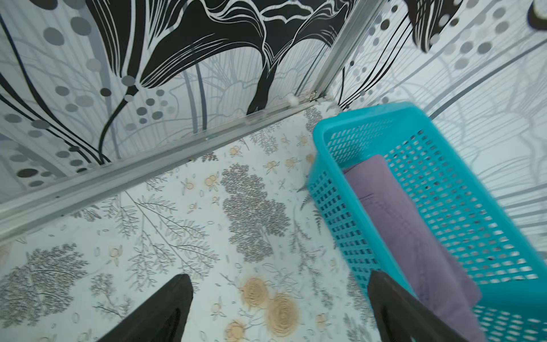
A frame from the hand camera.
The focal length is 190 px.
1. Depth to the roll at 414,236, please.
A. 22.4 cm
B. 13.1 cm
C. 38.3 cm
A. 22.4 cm
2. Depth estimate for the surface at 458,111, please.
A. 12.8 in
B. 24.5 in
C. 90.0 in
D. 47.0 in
A. 12.8 in
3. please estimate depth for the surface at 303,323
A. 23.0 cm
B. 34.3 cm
A. 23.0 cm
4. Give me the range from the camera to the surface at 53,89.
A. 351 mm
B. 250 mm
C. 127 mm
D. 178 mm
D. 178 mm
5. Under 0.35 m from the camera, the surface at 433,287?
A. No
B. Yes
B. Yes
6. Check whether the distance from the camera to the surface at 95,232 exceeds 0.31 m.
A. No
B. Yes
A. No
